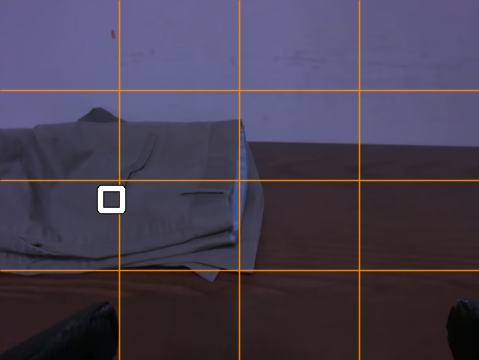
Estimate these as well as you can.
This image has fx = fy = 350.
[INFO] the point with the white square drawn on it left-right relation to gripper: left
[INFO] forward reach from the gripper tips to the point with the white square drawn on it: 23.0cm
